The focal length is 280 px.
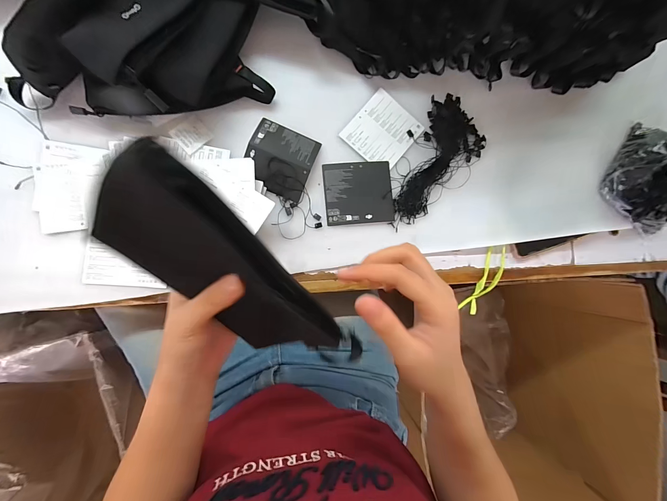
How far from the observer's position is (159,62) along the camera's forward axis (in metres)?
0.312

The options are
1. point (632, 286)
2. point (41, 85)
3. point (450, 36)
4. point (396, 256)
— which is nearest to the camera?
point (396, 256)

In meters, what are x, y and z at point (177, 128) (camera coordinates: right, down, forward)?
(-0.208, -0.162, 0.376)

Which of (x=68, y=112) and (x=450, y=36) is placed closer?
(x=68, y=112)

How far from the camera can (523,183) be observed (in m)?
0.430

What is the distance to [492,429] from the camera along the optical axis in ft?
2.885

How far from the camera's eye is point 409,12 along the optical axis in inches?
14.09

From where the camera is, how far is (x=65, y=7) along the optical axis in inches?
12.04

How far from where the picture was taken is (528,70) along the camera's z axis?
449 millimetres

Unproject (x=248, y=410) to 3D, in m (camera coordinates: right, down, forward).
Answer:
(-0.102, 0.192, 0.339)

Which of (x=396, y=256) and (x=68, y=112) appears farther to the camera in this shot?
(x=68, y=112)

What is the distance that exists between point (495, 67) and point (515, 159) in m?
0.143

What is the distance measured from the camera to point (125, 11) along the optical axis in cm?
32.3

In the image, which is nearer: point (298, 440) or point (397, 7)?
point (298, 440)

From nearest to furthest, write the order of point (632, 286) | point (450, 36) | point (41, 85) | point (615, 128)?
1. point (41, 85)
2. point (450, 36)
3. point (615, 128)
4. point (632, 286)

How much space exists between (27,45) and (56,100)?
69 mm

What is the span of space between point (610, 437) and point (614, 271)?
654mm

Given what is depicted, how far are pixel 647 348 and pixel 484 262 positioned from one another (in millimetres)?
583

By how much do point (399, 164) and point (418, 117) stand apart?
8.1 centimetres

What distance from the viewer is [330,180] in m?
0.406

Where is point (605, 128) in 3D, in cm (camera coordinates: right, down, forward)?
(45.2, -20.3, 47.0)

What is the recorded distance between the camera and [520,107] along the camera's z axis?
45.0 cm

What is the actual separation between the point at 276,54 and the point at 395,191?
259 mm
